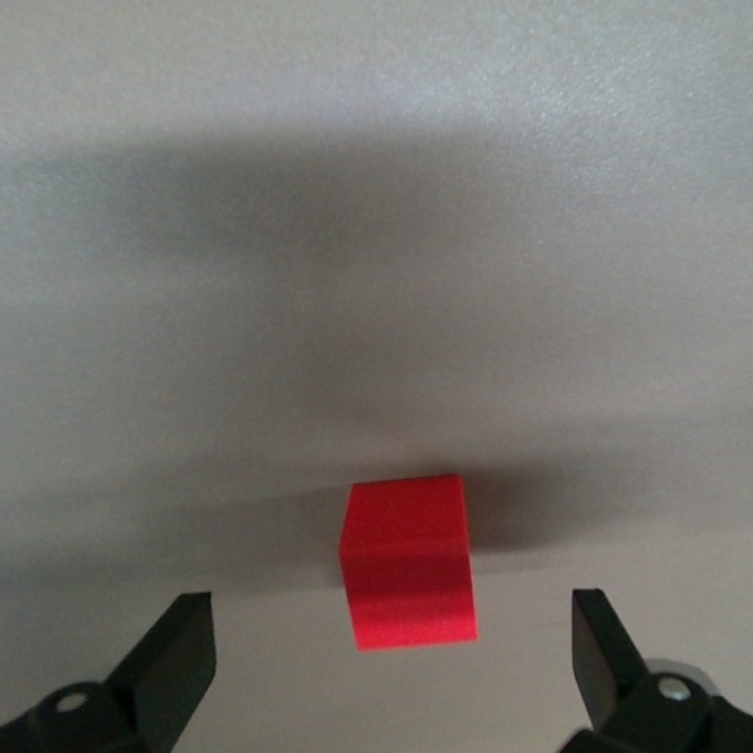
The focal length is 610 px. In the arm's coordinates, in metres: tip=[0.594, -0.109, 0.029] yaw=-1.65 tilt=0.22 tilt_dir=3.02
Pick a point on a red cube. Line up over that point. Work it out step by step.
Red cube: at (403, 545)
Going straight down, the gripper lands at: (394, 588)
Offset right in the picture ≈ 0.003 m
Offset up in the picture ≈ 0.013 m
Picture right, in the arm's axes = (cos(yaw), sin(yaw)) = (cos(-1.65), sin(-1.65)) = (-0.079, -0.997)
Picture up, in the arm's axes = (-sin(yaw), cos(yaw)) = (0.997, -0.079)
Move = offset right * picture right + offset up * picture up = 0.003 * (-0.079, -0.997) + 0.013 * (0.997, -0.079) = (0.013, -0.004) m
Goal = tip + move = (0.594, -0.109) + (0.013, -0.004) = (0.607, -0.113) m
Distance to move = sqrt(0.013^2 + (-0.004)^2) = 0.014 m
Lined up before moving (within 0.02 m)? 0.014 < 0.02, so yes
